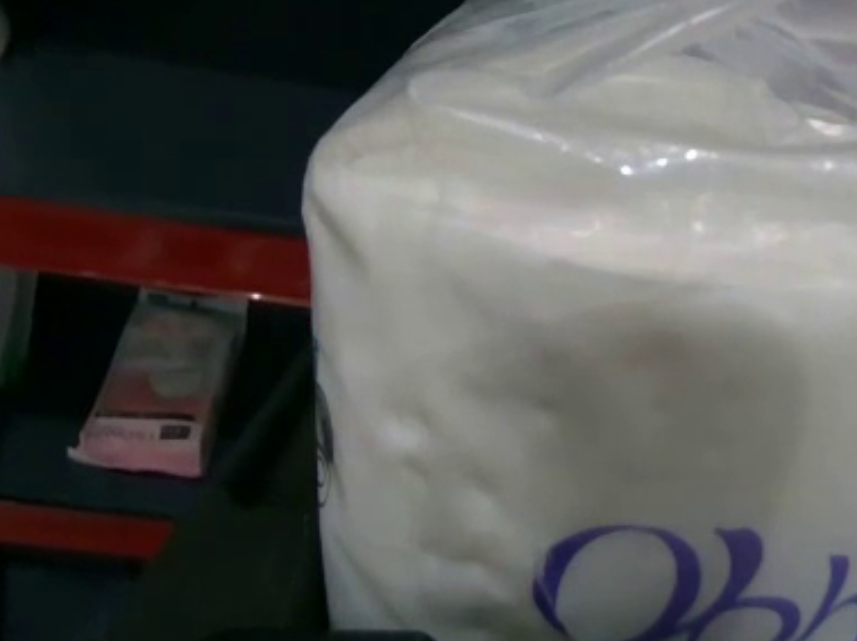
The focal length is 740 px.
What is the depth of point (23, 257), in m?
0.396
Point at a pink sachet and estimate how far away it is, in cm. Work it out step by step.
Pixel: (146, 433)
Edges: (110, 367), (220, 398)
Apparent size = √((220 - 110)² + (398 - 367)²) = 114 px
Actual size ≈ 11.9 cm
Distance = focal length × actual size / apparent size = 740 × 11.9 / 114 = 77.2 cm
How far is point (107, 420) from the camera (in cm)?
71.4
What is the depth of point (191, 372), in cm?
76.0
